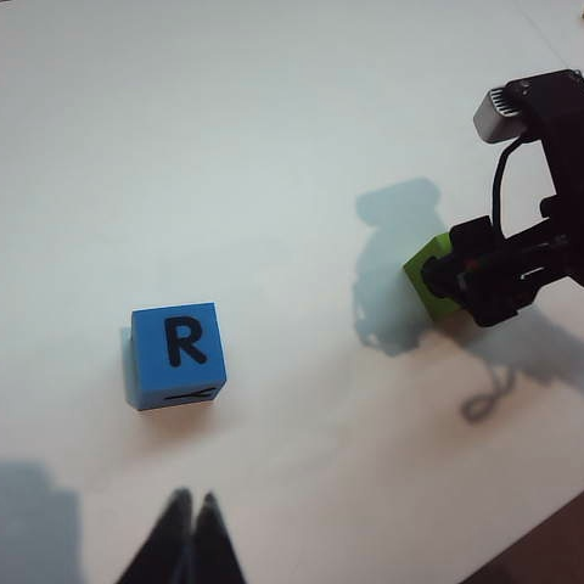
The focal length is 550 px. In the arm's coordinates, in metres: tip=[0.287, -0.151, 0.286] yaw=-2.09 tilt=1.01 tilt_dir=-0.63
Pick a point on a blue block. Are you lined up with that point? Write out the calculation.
Blue block: pixel (177, 353)
Spot straight below the gripper: (148, 566)
Offset right in the picture ≈ 0.003 m
Offset up in the picture ≈ 0.112 m
Picture right, in the arm's axes = (cos(yaw), sin(yaw)) = (cos(-2.09), sin(-2.09)) = (-0.496, -0.868)
Picture up, in the arm's axes = (-sin(yaw), cos(yaw)) = (0.868, -0.496)
Move = offset right × picture right + offset up × picture up = 0.003 × (-0.496, -0.868) + 0.112 × (0.868, -0.496) = (0.096, -0.058) m
Goal = tip + move = (0.287, -0.151) + (0.096, -0.058) = (0.383, -0.209) m
Distance to move = √(0.096² + (-0.058)²) = 0.112 m
Lined up (within 0.02 m)? 0.112 ≥ 0.02, so no
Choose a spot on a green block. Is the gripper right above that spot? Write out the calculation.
Green block: pixel (419, 268)
Spot straight below the gripper: (148, 566)
Offset right in the picture ≈ 0.184 m
Offset up in the picture ≈ 0.212 m
Picture right, in the arm's axes = (cos(yaw), sin(yaw)) = (cos(-2.09), sin(-2.09)) = (-0.496, -0.868)
Picture up, in the arm's axes = (-sin(yaw), cos(yaw)) = (0.868, -0.496)
Move = offset right × picture right + offset up × picture up = 0.184 × (-0.496, -0.868) + 0.212 × (0.868, -0.496) = (0.093, -0.265) m
Goal = tip + move = (0.287, -0.151) + (0.093, -0.265) = (0.380, -0.416) m
Distance to move = √(0.093² + (-0.265)²) = 0.281 m
Lined up (within 0.02 m)? 0.281 ≥ 0.02, so no
